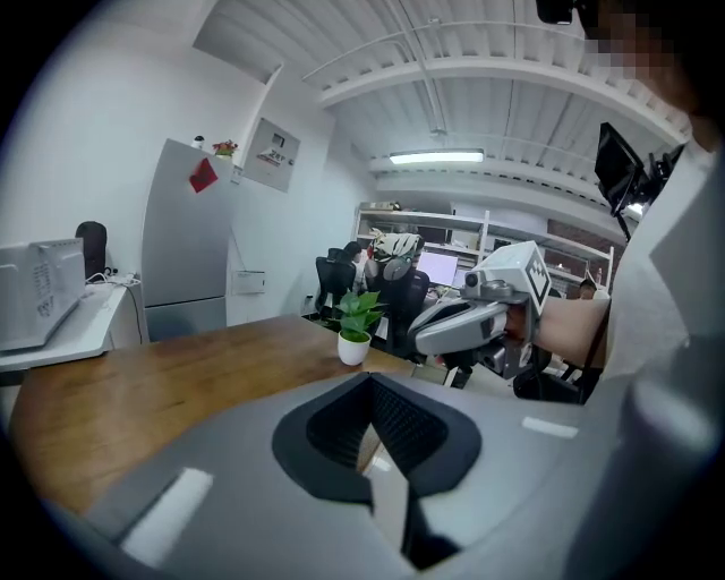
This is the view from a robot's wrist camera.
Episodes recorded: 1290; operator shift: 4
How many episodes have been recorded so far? 1290 episodes
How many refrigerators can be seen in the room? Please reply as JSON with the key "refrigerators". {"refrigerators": 1}
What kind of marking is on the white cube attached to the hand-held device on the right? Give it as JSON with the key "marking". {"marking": "black and white square fiducial-style pattern"}
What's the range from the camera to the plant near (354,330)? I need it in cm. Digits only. 49
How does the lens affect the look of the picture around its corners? The corners are dark and the view is curved, as with a fisheye lens.
